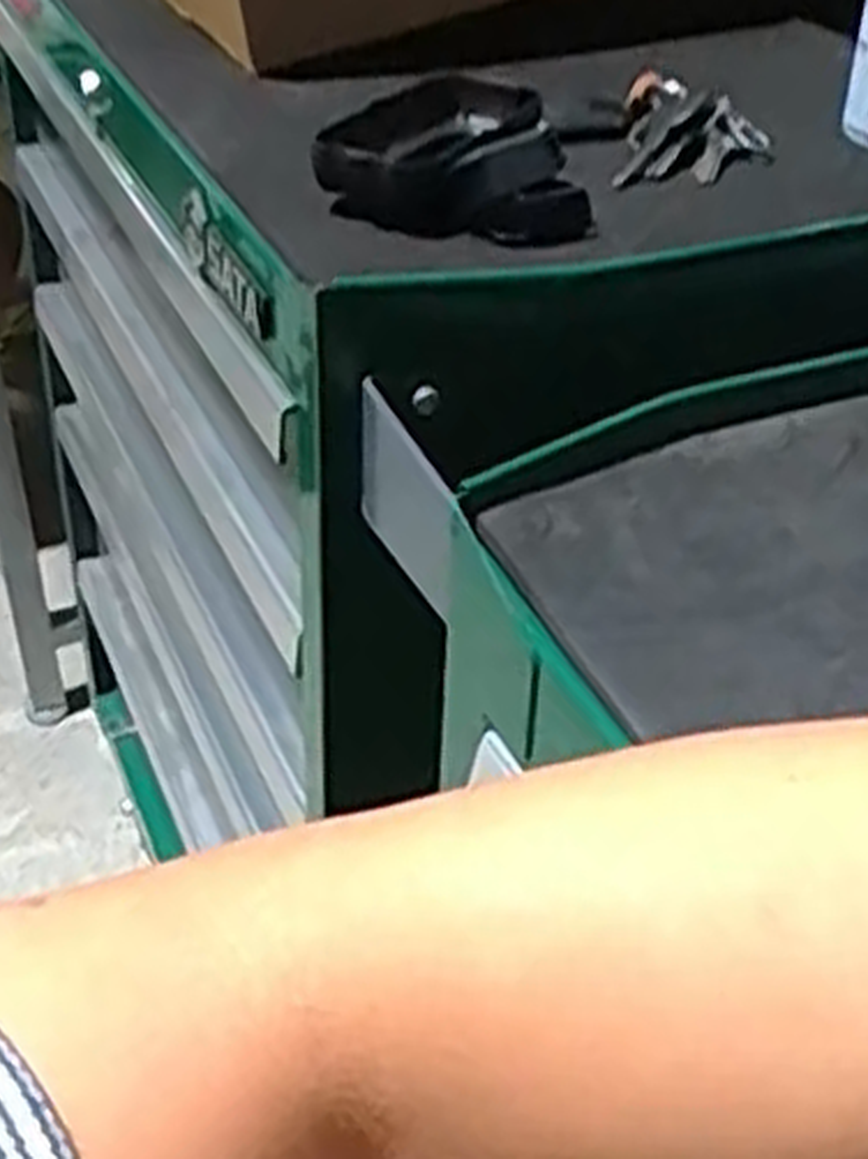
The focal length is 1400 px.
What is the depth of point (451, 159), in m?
0.522
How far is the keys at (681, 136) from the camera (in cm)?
57.4
